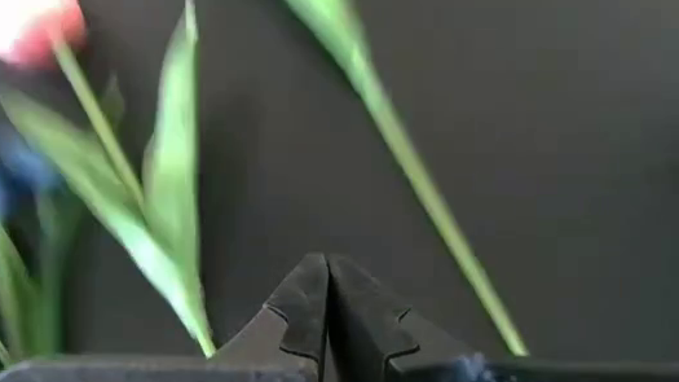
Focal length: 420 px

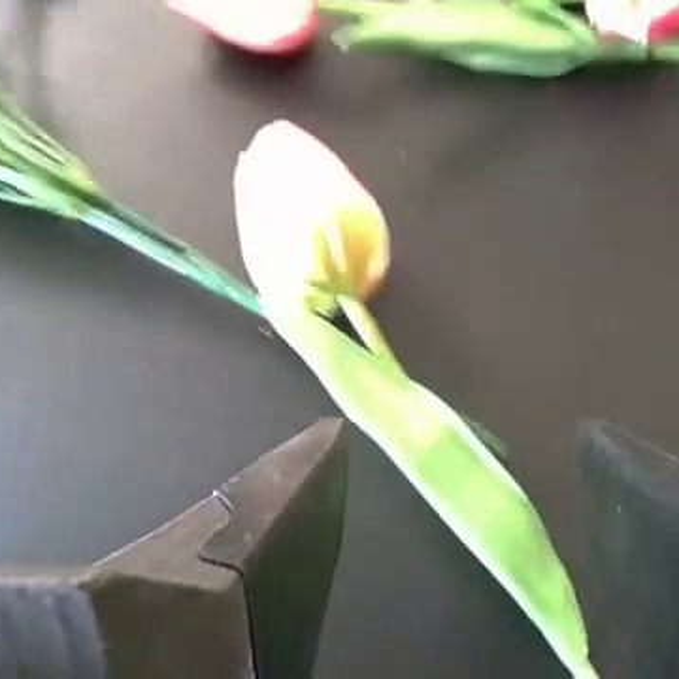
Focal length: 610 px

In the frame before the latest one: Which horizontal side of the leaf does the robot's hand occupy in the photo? Right.
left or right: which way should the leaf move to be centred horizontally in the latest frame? Left.
